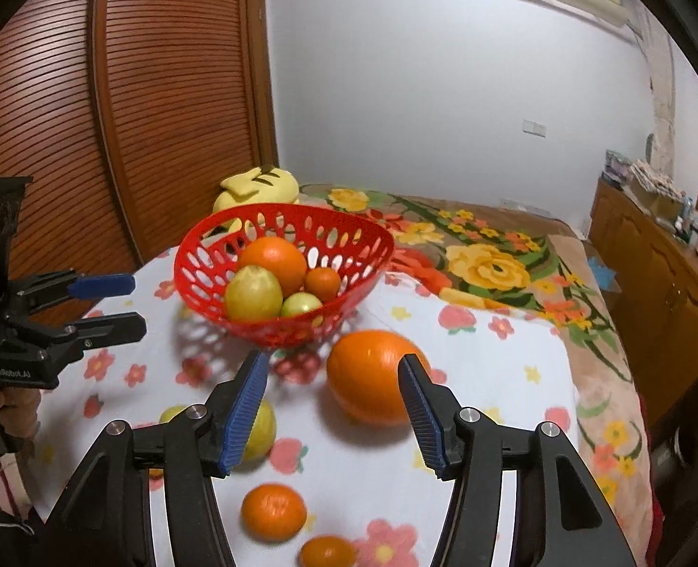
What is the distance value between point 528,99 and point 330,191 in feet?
4.882

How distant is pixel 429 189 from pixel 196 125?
1638 millimetres

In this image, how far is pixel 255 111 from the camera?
1.067m

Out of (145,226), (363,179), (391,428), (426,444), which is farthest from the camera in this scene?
(363,179)

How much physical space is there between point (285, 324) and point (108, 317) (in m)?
0.128

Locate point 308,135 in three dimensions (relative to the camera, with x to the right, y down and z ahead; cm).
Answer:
(-30.8, -116.6, 203.8)

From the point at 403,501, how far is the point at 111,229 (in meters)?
0.971

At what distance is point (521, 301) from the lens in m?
0.755

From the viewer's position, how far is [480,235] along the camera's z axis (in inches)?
42.39

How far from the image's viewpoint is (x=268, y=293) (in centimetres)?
26.9

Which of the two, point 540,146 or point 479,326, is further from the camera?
point 540,146

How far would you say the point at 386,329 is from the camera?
328mm

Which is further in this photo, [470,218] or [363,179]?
[363,179]

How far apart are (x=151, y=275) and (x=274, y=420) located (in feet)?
1.222

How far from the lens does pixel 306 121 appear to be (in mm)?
1968

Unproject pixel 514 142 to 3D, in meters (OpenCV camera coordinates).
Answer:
(1.136, -0.943, 1.550)

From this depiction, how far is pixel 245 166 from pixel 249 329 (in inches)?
45.19

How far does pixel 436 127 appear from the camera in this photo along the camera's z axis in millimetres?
1703

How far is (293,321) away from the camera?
209 mm

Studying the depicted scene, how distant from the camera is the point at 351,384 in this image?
20.5cm

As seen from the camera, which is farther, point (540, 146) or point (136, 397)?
point (540, 146)

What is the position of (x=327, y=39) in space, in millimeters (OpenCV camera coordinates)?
(-117, -1741, 1502)

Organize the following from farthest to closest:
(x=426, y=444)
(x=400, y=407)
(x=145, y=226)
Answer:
(x=145, y=226), (x=400, y=407), (x=426, y=444)
